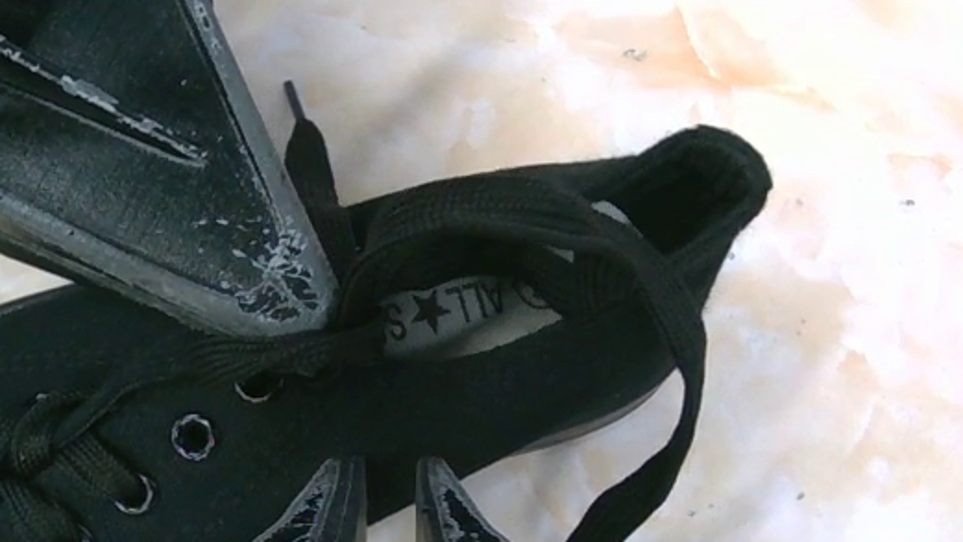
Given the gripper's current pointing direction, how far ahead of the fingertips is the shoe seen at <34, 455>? Approximately 0.2 in.
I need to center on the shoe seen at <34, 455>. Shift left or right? The answer is left.
